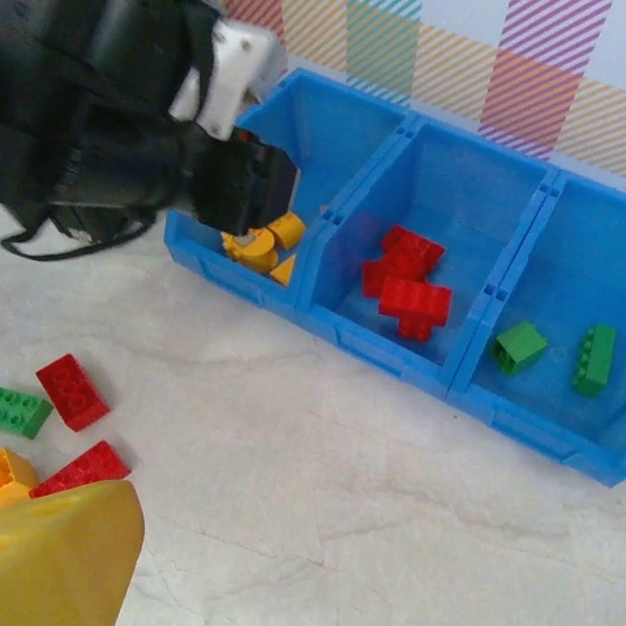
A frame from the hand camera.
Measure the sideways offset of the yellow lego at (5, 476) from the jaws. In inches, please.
It comes to 11.5 inches left.
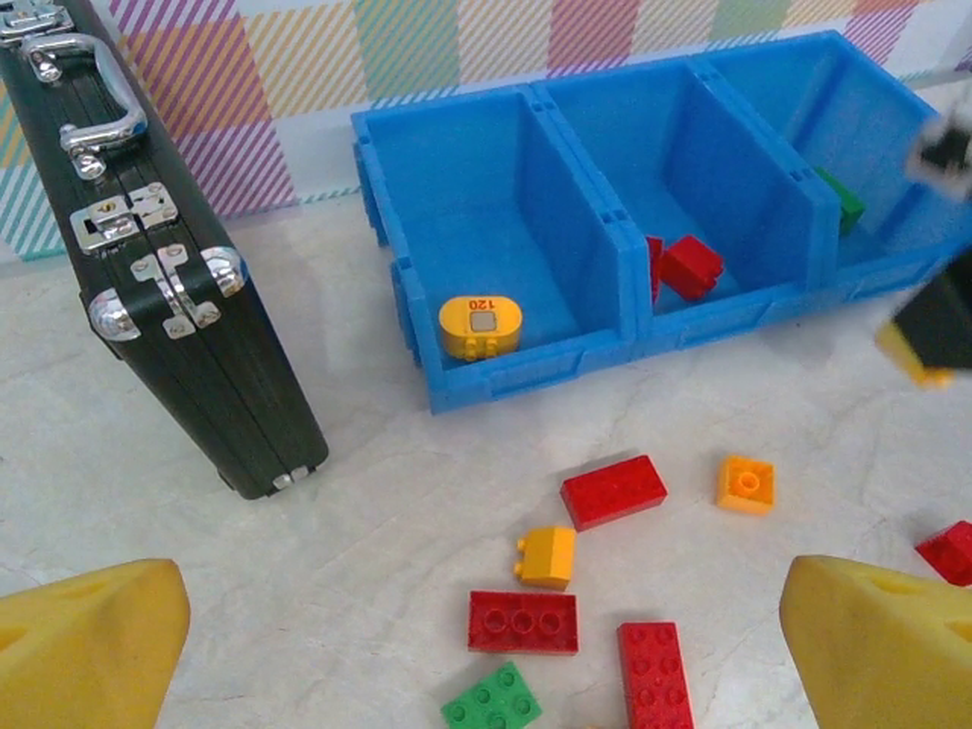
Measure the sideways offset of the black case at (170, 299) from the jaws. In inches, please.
It comes to 5.0 inches left.
